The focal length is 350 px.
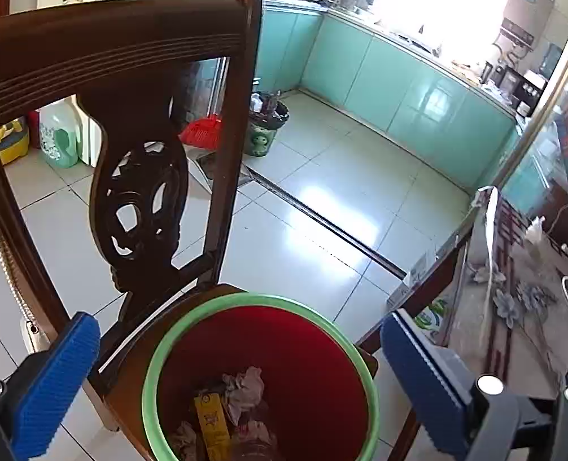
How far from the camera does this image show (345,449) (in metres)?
0.34

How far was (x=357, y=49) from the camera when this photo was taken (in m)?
2.39

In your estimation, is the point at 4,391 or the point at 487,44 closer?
the point at 4,391

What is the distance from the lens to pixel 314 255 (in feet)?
4.80

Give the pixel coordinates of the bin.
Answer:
[301,369]

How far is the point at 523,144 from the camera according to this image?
997 mm

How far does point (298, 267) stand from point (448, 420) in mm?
1326

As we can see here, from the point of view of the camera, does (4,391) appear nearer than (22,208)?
Yes

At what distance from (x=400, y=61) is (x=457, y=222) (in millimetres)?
1235

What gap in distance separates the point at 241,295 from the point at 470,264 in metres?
0.37

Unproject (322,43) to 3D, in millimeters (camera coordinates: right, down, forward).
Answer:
(343, -1477, 2482)

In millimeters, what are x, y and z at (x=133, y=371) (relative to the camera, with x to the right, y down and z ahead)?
(-244, 239, 508)

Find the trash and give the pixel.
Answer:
(238, 389)

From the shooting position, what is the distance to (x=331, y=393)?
41.0 centimetres

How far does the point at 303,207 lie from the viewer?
1672 millimetres

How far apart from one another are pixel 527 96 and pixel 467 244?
2344 mm

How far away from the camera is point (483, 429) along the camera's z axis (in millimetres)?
56

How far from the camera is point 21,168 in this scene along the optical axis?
48.34 inches

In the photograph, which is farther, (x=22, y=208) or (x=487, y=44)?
(x=487, y=44)
